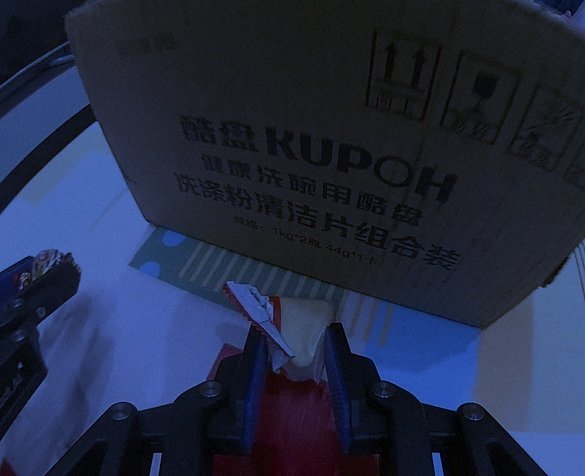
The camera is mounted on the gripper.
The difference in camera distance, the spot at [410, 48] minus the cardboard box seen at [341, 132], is -3 centimeters.
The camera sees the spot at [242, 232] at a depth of 15 centimeters.
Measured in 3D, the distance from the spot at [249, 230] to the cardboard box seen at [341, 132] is 8 centimeters.
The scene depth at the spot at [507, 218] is 9 centimeters.
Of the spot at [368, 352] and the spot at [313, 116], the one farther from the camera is the spot at [368, 352].
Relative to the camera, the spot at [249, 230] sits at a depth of 15 centimeters.
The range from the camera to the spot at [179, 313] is 15 centimeters.
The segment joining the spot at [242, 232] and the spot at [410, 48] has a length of 12 centimeters.
